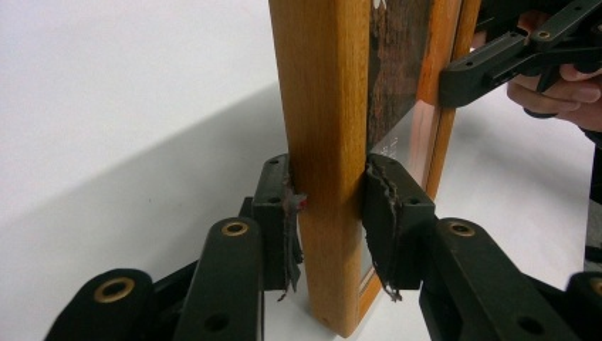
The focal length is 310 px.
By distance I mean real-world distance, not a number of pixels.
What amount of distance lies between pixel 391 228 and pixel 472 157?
23.8cm

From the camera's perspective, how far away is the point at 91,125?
0.187 m

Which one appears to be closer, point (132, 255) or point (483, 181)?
point (132, 255)

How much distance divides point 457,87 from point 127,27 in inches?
9.93

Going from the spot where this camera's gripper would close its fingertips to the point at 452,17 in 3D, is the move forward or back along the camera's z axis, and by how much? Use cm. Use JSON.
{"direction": "forward", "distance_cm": 2.0}

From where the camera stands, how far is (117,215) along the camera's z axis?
160mm

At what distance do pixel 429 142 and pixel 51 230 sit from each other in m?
0.200

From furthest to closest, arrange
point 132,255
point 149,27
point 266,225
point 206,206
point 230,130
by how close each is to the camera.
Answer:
point 149,27 → point 230,130 → point 206,206 → point 132,255 → point 266,225

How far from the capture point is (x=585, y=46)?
0.147m

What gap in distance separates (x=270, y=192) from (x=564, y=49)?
16.5cm

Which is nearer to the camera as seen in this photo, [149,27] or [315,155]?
[315,155]

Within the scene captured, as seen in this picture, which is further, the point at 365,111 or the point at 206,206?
the point at 206,206

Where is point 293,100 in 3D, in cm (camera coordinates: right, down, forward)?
(-0.2, -1.9, 8.2)

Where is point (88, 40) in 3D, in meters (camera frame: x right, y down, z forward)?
(-0.160, -0.098, 0.229)

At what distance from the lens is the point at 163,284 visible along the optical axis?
0.065 metres

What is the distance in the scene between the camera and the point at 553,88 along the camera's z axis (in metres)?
0.199

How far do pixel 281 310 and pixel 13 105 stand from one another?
19.5 cm

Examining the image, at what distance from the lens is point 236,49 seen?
0.893 feet

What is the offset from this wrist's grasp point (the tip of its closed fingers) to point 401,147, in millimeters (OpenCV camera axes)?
(34, -18, 22)

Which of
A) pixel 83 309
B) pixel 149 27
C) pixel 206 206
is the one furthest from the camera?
pixel 149 27

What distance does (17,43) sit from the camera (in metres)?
0.210

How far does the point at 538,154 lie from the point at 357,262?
298 mm

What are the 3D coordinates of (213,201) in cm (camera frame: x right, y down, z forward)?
(-5.1, 1.8, 18.0)

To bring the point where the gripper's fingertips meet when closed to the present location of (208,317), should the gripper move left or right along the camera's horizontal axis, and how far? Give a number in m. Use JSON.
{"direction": "left", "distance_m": 0.024}

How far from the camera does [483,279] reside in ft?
0.183

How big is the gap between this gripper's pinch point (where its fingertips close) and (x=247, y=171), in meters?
0.096

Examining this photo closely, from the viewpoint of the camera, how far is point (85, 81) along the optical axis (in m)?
0.206
